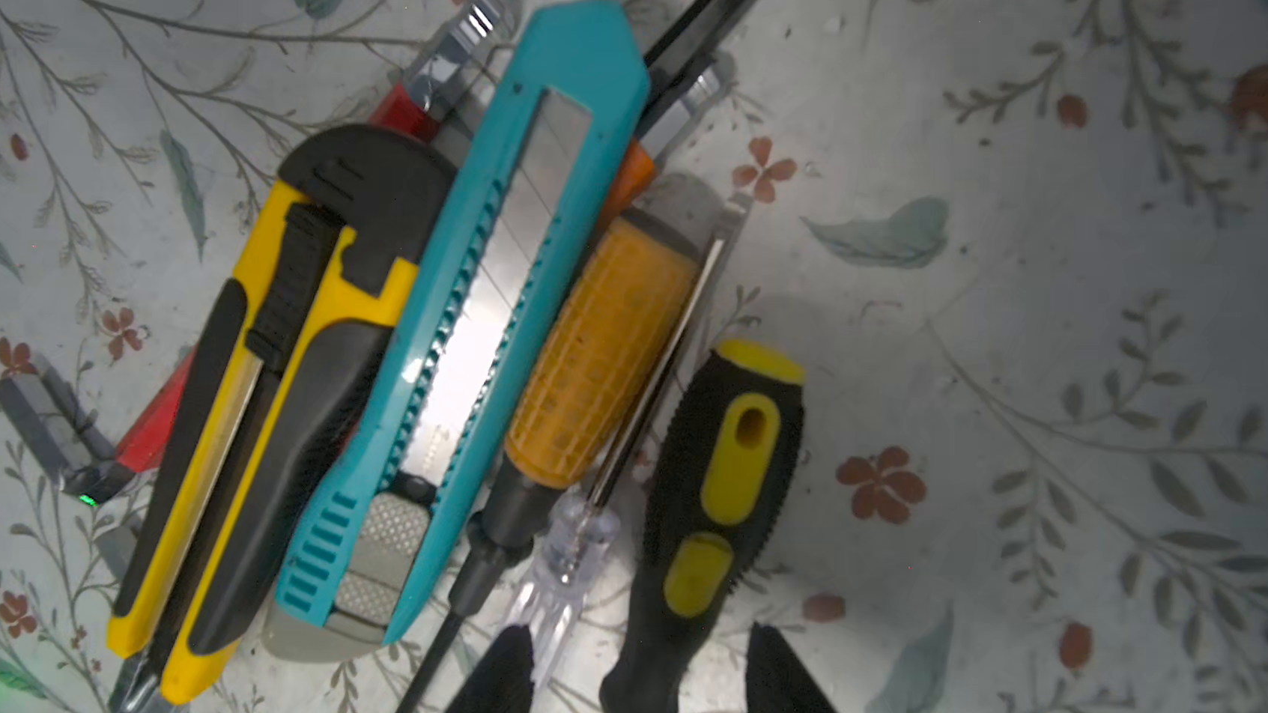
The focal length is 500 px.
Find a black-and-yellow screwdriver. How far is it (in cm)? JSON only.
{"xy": [734, 435], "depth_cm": 9.1}
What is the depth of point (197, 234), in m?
0.141
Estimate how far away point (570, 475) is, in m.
0.108
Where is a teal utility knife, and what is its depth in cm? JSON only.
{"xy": [379, 525], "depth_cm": 11.4}
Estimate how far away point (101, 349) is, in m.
0.152
